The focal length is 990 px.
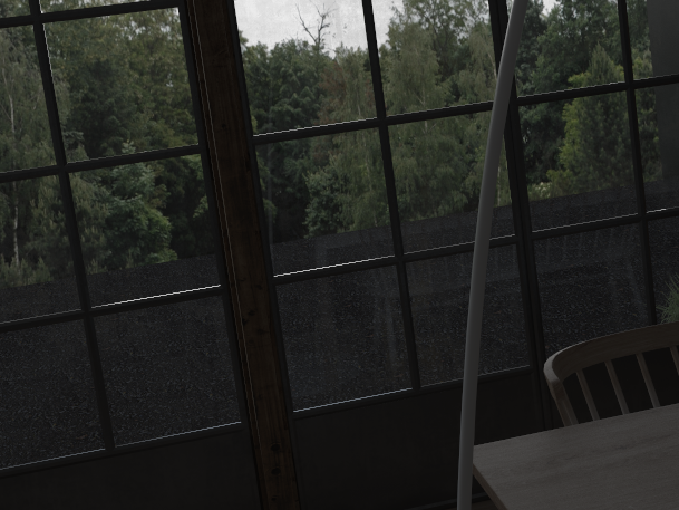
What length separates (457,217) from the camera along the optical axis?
10.1ft

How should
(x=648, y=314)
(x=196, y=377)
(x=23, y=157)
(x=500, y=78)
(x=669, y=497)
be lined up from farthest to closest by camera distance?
(x=648, y=314), (x=196, y=377), (x=23, y=157), (x=669, y=497), (x=500, y=78)

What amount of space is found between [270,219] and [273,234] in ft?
0.16

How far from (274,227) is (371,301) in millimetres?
387

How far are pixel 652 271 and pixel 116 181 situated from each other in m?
1.74

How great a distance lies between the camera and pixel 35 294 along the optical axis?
9.59ft

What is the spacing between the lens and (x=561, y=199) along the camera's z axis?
10.3 ft

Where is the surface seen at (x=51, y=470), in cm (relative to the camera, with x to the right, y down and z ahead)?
(-85, 64, 303)

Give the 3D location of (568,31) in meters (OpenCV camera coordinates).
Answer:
(0.72, -0.70, 3.03)

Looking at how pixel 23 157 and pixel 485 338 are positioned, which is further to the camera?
pixel 485 338

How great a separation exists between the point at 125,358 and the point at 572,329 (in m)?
1.42

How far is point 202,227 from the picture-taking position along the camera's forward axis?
2.96 m

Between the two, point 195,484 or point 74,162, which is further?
point 195,484

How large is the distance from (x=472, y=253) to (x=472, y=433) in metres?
1.72

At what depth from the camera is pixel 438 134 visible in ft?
9.93

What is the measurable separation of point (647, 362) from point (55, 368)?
1.88 m

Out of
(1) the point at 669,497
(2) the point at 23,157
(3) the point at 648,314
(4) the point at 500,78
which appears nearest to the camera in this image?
(4) the point at 500,78

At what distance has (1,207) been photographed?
286 centimetres

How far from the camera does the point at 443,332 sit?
10.3ft

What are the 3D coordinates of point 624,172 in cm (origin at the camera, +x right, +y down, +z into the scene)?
(92, -27, 315)

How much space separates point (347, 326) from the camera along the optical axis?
309cm

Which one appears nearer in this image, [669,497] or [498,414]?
[669,497]

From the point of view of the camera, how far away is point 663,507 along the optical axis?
151 centimetres
